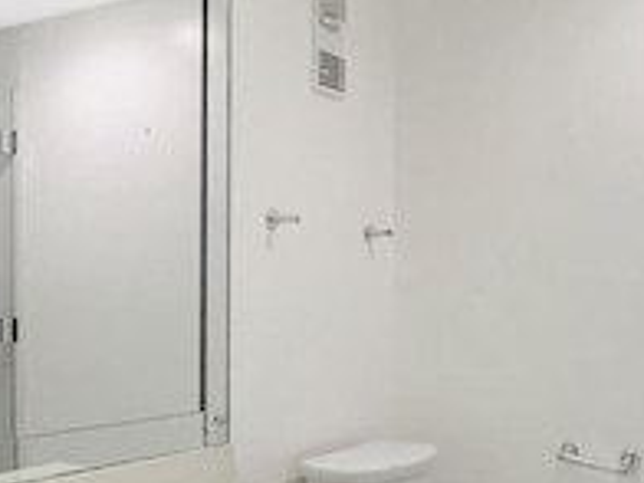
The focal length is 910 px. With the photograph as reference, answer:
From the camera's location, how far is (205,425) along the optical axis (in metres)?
1.98

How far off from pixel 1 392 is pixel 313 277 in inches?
37.9

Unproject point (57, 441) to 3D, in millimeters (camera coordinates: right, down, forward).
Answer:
(-495, 376, 1672)

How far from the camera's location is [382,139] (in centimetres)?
269

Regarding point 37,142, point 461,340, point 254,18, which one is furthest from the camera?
point 461,340

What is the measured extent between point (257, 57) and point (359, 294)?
73cm

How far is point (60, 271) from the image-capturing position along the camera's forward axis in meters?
1.76

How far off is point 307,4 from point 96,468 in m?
1.30

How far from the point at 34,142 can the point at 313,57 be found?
908 millimetres

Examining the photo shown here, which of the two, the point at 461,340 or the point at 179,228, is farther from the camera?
the point at 461,340

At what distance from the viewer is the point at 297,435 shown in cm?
226

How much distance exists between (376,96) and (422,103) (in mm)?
142

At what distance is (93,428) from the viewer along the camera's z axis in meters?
1.75

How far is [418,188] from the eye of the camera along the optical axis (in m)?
2.70

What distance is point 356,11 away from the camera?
2.60 metres

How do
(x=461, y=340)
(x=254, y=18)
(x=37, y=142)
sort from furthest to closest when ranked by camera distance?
(x=461, y=340), (x=254, y=18), (x=37, y=142)

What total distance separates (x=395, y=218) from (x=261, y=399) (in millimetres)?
804

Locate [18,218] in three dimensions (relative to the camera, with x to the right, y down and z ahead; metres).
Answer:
(-0.56, -0.04, 1.66)

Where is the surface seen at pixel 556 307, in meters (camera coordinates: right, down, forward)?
(0.62, 0.18, 2.45)

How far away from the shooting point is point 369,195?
262cm

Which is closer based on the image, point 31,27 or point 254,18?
point 31,27

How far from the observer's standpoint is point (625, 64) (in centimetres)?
240
